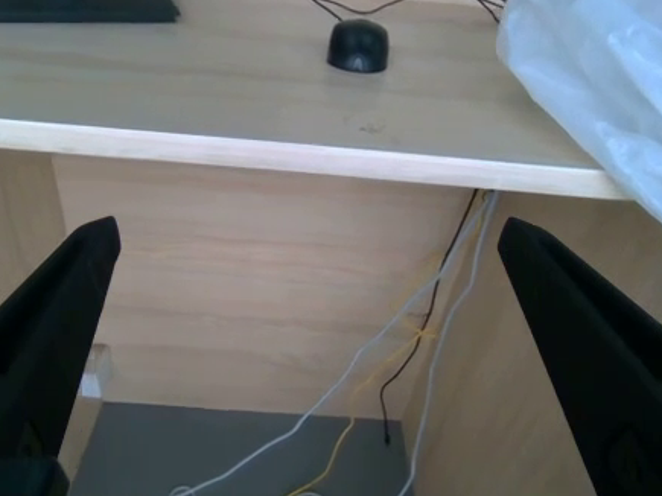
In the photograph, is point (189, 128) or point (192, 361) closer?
point (189, 128)

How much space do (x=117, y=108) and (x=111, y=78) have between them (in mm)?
49

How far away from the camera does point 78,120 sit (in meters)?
0.29

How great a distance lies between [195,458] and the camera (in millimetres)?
1031

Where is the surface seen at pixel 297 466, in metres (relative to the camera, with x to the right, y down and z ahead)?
(-0.075, 0.465, 1.053)

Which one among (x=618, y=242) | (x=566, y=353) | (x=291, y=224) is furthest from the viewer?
(x=291, y=224)

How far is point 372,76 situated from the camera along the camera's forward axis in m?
0.40

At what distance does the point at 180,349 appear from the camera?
101.6cm

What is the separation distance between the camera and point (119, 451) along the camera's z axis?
101.4 cm

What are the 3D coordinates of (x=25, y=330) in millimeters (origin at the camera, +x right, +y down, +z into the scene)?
(-57, 15, 86)

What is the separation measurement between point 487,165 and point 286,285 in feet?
2.11

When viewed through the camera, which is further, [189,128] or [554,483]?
[554,483]

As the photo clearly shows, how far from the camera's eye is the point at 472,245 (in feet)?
2.78

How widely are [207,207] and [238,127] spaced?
20.57 inches

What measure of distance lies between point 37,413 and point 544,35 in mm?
366

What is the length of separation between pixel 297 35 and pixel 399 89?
122 millimetres

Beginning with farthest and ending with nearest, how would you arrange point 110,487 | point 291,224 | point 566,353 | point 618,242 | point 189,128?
point 110,487 → point 291,224 → point 618,242 → point 189,128 → point 566,353

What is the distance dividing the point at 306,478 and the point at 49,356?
1064 millimetres

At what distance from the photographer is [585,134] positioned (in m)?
0.31

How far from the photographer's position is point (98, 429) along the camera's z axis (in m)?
1.03

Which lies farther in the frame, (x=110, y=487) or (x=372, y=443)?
(x=372, y=443)

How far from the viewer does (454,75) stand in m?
0.42

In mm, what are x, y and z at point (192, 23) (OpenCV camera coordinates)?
(-124, -200, 436)
